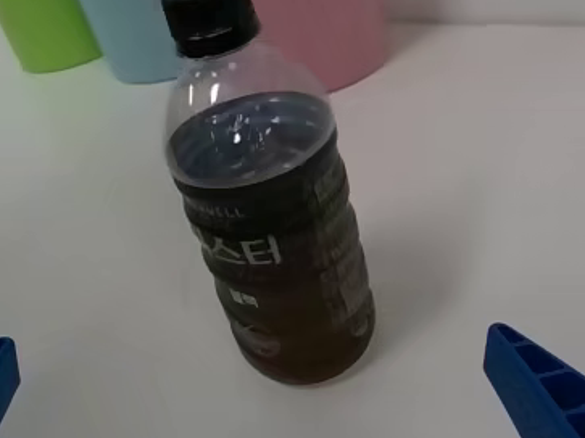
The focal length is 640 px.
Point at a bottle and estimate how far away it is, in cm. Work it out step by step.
Pixel: (253, 153)
Opposite edges: (184, 201), (337, 150)
Size in the image = √((337 - 184)² + (201 - 150)²) = 161 px
Physical size ≈ 6.2 cm
Distance = focal length · physical size / size in the image = 640 · 6.2 / 161 = 24.6 cm
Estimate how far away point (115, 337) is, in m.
0.348
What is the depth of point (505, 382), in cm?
13.1
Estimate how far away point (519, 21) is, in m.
0.533
